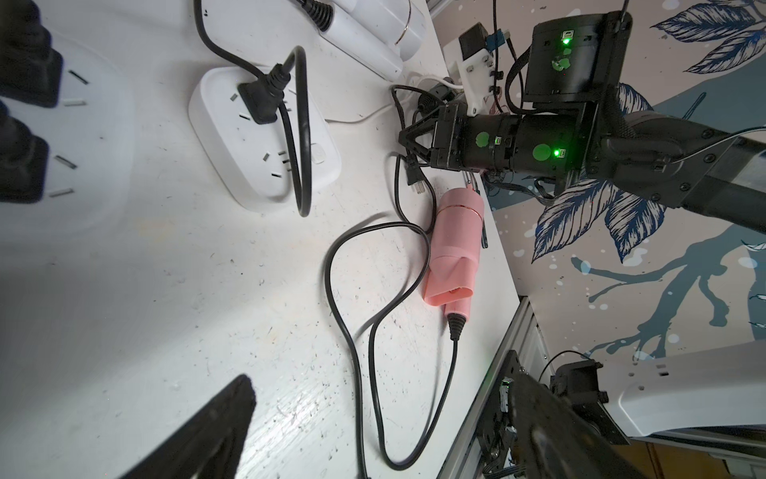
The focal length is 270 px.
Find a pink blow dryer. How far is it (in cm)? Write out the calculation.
Pixel: (456, 242)
Opposite edges: (446, 317), (464, 188)
Span in the image = √((464 - 446)² + (317 - 188)²) = 130 px
Physical span ≈ 17.1 cm
Distance from the camera = focal length × physical span / span in the image = 270 × 17.1 / 130 = 35.5 cm
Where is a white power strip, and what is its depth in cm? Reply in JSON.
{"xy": [245, 147], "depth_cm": 18.4}
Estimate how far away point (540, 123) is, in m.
0.257
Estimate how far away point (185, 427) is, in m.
0.070
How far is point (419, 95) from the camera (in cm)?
46.8
